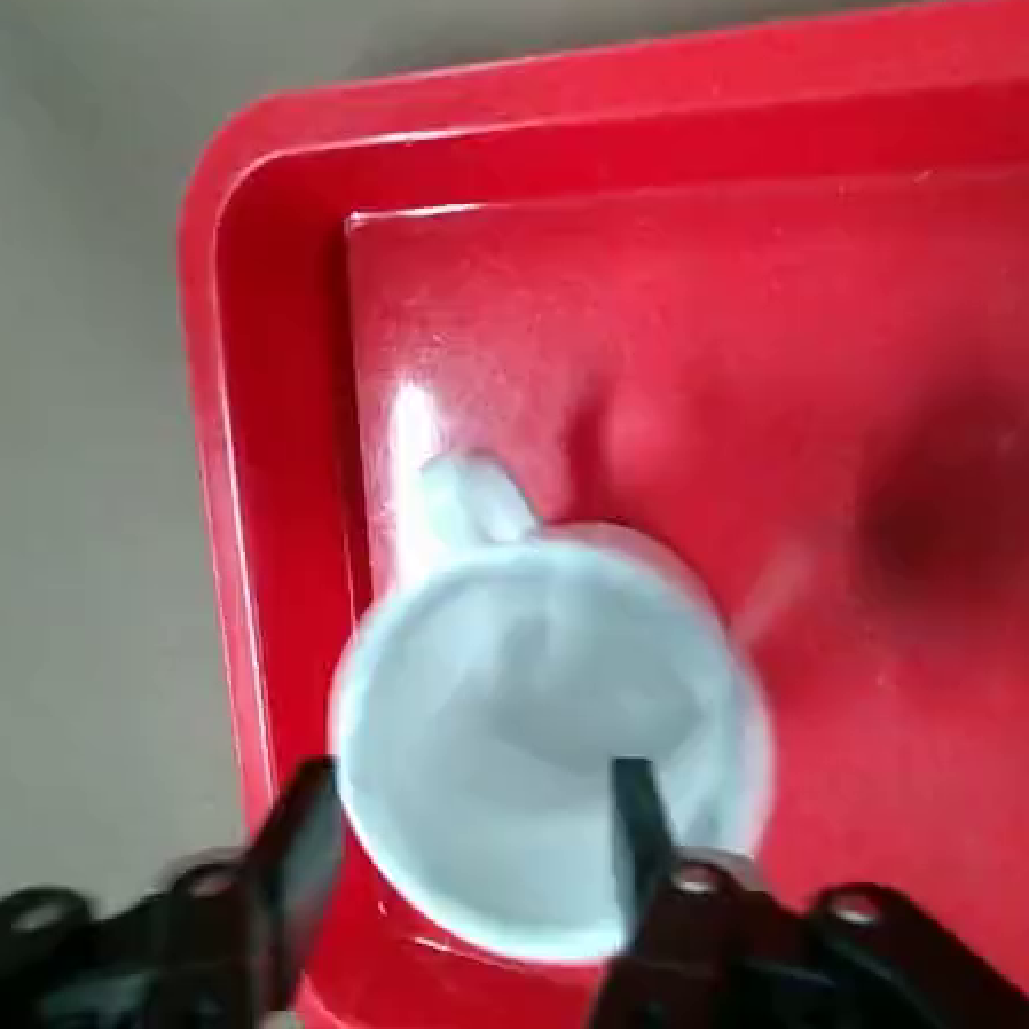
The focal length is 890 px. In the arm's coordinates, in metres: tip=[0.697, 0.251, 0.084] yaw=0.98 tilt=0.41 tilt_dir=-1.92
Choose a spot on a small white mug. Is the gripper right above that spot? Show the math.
Small white mug: at (548, 734)
Going straight down, the gripper lands at: (573, 683)
Error right in the picture: about -0.005 m
Error up in the picture: about -0.012 m
Picture right, in the arm's axes = (cos(yaw), sin(yaw)) = (cos(0.98), sin(0.98)) = (0.557, 0.830)
Picture up, in the arm's axes = (-sin(yaw), cos(yaw)) = (-0.830, 0.557)
Move = error right * picture right + error up * picture up = -0.005 * (0.557, 0.830) + (-0.012) * (-0.830, 0.557) = (0.007, -0.011) m
New position = tip + move = (0.697, 0.251) + (0.007, -0.011) = (0.704, 0.240) m
Distance to move = sqrt(0.007^2 + (-0.011)^2) = 0.013 m
Lined up (within 0.02 m)? 0.013 < 0.02, so yes
